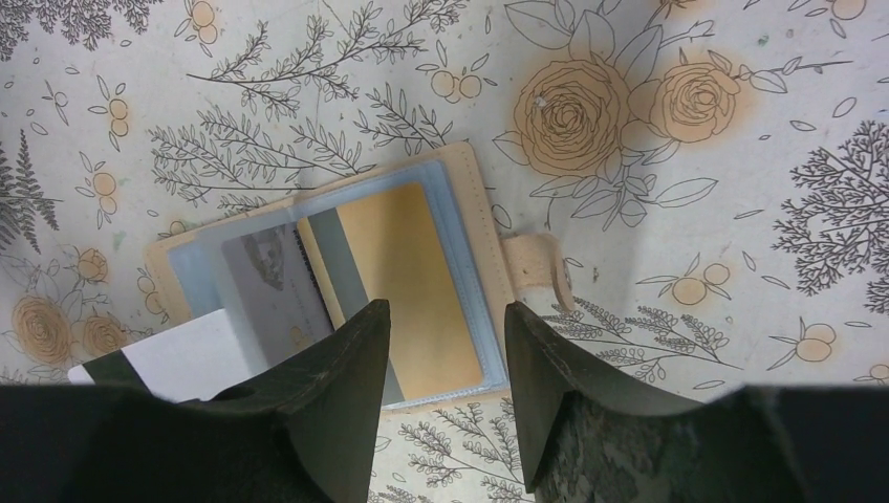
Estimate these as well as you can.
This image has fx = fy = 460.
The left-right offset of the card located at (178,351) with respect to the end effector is 82 millimeters to the left.
